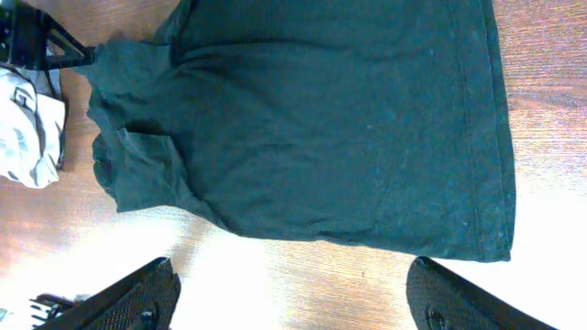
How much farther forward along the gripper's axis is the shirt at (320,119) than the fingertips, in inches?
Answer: That'd be 9.9 inches.
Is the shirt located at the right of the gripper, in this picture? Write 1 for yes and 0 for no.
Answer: 1
